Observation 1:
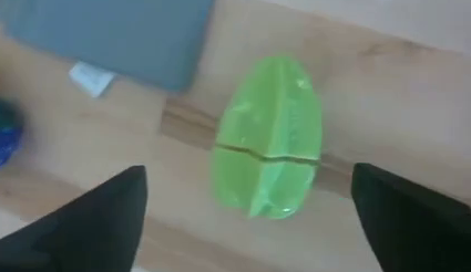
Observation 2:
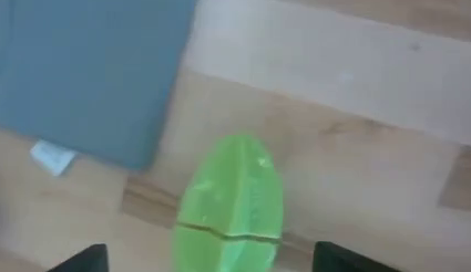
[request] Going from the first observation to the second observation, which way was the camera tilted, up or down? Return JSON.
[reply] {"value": "up"}
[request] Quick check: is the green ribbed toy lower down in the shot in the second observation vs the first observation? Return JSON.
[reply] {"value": "yes"}
